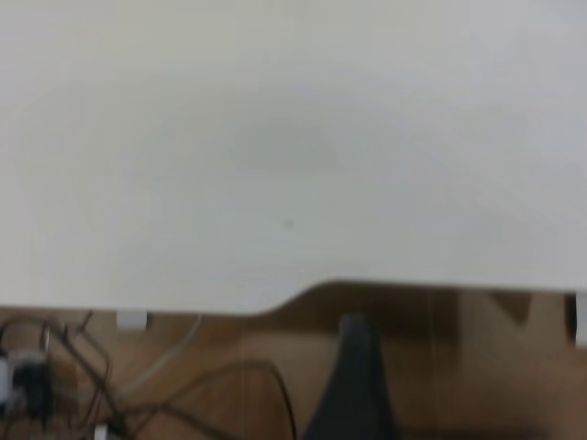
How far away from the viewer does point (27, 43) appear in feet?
1.22

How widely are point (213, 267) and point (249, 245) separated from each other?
0.03 meters

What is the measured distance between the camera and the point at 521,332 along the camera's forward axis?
0.37 metres

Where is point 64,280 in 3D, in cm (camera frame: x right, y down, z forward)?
(-14.1, 3.3, 33.9)

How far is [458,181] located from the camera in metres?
0.38

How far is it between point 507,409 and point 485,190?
0.14m

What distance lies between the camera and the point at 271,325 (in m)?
0.36

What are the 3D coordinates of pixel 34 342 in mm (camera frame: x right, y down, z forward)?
(-165, 72, 352)

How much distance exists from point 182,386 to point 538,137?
292 mm

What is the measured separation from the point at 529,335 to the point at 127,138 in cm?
29.0

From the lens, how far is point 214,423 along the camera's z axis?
0.35 m

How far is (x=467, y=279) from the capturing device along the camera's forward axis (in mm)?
366

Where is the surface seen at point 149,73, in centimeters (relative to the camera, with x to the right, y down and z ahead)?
(-10.1, -10.3, 37.8)

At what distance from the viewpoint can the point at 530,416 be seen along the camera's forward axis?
0.35 m

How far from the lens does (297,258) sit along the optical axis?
0.36m

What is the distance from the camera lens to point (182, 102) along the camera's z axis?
0.38 m

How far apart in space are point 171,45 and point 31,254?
0.539ft

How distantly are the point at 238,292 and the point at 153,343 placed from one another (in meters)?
0.06
